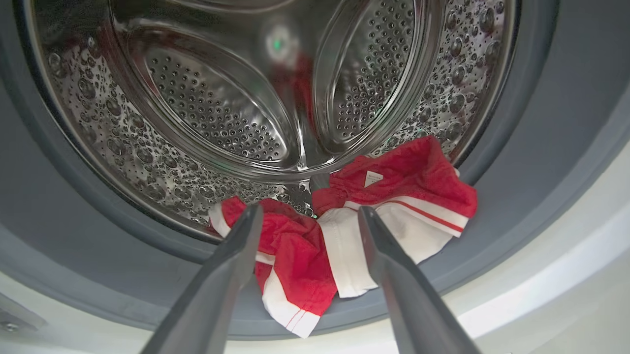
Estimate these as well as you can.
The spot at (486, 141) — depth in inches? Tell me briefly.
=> Looks like 6.8 inches.
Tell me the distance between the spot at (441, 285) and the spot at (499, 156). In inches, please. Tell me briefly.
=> I'd say 3.8 inches.
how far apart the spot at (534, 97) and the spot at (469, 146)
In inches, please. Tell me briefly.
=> About 2.4 inches apart.
